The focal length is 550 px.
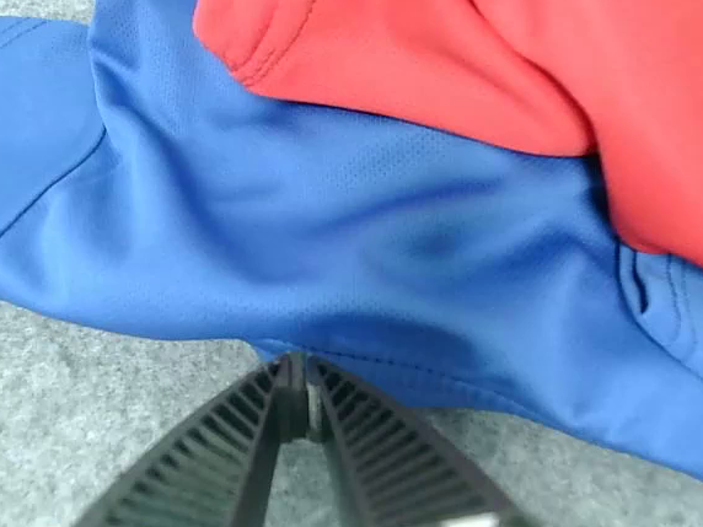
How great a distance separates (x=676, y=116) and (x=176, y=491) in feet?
0.421

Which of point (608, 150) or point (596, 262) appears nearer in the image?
point (608, 150)

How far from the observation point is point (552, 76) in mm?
134

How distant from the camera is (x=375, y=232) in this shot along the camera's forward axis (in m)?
0.150

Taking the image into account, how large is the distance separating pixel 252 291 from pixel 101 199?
0.051 m

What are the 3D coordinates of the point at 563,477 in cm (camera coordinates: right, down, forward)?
(6.0, 6.0, 15.8)

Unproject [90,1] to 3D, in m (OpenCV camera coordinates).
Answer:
(-0.102, -0.102, 0.216)

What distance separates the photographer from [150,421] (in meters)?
0.154

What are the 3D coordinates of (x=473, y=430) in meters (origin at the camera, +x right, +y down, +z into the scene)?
(0.035, 0.048, 0.161)

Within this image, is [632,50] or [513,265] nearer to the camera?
[632,50]

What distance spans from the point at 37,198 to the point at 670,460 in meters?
0.187

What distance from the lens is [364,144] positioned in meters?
0.153

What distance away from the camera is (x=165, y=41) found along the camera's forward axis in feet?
0.547

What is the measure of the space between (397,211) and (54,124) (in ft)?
0.367

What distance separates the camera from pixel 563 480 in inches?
6.20

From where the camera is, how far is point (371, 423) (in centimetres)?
10.3

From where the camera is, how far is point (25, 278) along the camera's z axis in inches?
5.67

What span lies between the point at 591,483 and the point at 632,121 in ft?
0.323

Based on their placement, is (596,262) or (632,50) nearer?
(632,50)

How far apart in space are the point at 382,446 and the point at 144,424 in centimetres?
8.6

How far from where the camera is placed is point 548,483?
157 millimetres
